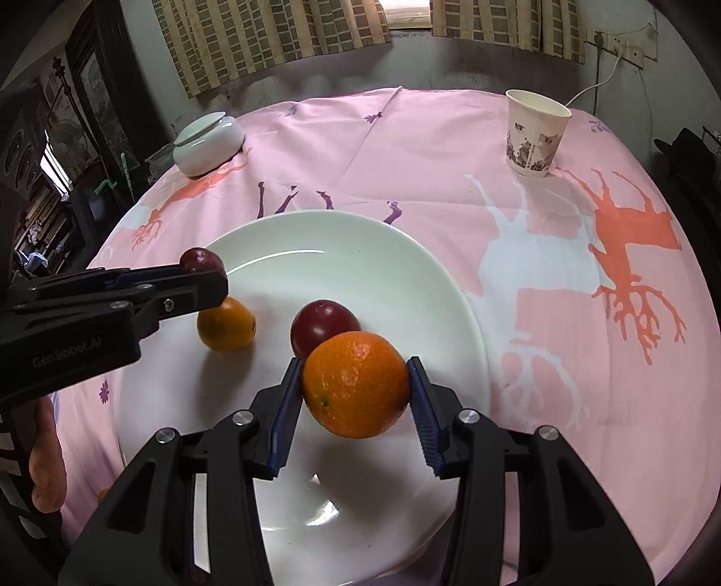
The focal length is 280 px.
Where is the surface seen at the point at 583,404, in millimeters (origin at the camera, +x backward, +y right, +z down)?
(-113, 134, 65)

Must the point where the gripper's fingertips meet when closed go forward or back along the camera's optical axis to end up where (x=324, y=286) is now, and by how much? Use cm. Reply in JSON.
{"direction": "forward", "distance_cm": 6.5}

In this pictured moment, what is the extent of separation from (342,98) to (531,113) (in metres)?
0.398

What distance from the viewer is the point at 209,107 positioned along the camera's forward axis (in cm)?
97.5

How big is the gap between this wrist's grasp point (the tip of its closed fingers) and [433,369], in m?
0.042

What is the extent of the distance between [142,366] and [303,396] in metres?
0.189

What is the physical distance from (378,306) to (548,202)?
19.3cm

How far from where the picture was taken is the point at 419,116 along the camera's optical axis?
0.344 m

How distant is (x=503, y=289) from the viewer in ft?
0.559

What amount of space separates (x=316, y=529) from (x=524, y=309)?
0.182 metres

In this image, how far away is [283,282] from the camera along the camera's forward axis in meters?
0.205

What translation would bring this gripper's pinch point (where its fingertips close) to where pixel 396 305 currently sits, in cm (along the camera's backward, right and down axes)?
(-4.1, 2.3, -3.0)

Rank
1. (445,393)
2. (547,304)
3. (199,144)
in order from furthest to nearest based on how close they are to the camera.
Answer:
(199,144)
(547,304)
(445,393)

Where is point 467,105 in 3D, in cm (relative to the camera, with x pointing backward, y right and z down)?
(-34.5, 17.9, -30.6)

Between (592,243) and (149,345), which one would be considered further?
(149,345)

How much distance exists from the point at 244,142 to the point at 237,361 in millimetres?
425

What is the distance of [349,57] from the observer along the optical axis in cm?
71.1

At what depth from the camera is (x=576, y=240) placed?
0.173 metres

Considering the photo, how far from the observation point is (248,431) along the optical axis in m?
0.068

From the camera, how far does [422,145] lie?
0.296 meters

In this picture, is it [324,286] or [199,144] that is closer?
[324,286]

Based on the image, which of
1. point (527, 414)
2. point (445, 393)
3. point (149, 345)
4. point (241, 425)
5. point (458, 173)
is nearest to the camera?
point (241, 425)

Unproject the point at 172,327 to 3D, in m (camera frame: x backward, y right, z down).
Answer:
(-0.198, -0.158, 0.028)

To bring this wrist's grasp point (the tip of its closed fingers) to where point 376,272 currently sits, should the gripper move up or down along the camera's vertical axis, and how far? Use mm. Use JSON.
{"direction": "up", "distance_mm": 51}

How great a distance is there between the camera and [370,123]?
352mm

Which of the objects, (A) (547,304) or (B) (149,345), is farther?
(B) (149,345)

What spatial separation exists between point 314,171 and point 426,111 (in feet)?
0.699
